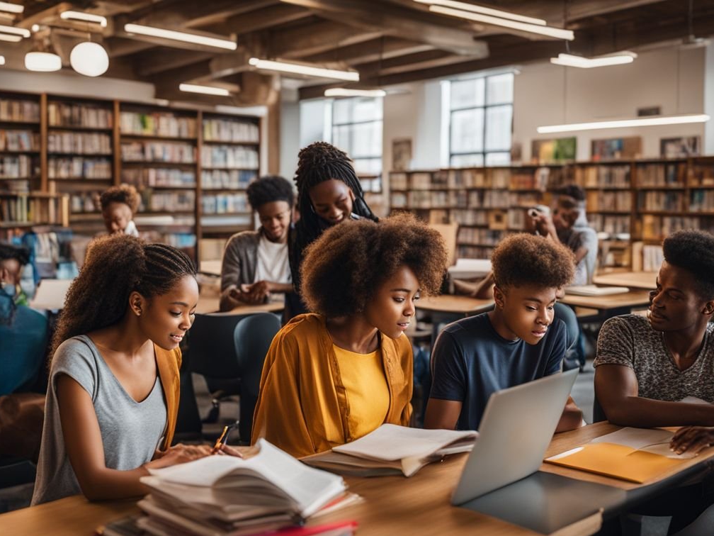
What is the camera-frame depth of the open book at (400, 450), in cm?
161.2
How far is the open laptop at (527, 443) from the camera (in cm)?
143.0
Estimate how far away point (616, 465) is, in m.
1.676
